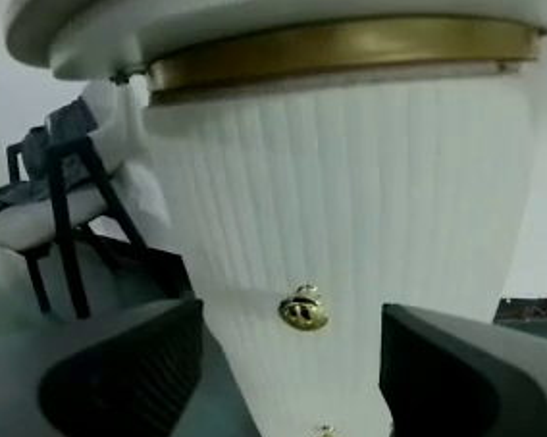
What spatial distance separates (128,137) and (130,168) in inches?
4.10

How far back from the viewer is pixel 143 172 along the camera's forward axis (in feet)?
3.074

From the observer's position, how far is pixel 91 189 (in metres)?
0.831

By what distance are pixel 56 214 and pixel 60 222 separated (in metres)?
0.020

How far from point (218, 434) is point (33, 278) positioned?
85.8cm

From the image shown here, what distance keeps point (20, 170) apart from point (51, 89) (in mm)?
415

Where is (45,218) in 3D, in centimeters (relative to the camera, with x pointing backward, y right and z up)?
(-65.8, -59.4, -2.0)

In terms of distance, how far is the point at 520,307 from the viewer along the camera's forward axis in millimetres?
663

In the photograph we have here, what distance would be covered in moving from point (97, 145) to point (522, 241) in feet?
3.561

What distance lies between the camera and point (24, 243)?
1.906ft

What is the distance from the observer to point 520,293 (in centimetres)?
64.9

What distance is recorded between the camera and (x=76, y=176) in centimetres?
86.4

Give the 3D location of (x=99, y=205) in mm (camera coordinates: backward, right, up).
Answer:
(-734, -475, 25)

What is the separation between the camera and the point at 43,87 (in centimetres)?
101.4

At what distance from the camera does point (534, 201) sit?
53.6 cm

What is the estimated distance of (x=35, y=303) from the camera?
99.4cm

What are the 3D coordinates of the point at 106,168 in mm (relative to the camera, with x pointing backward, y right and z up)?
(-704, -441, 121)
